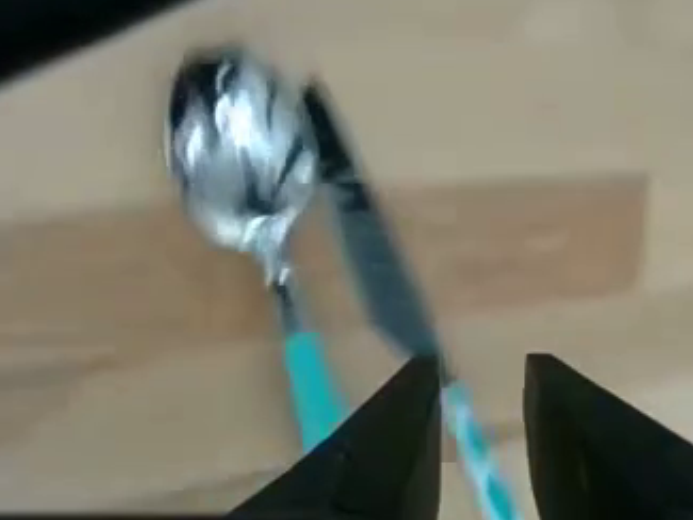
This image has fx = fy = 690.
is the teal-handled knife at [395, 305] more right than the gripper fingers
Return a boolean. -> false
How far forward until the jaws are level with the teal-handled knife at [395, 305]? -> 15.9 cm
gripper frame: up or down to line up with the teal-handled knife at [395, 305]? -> down
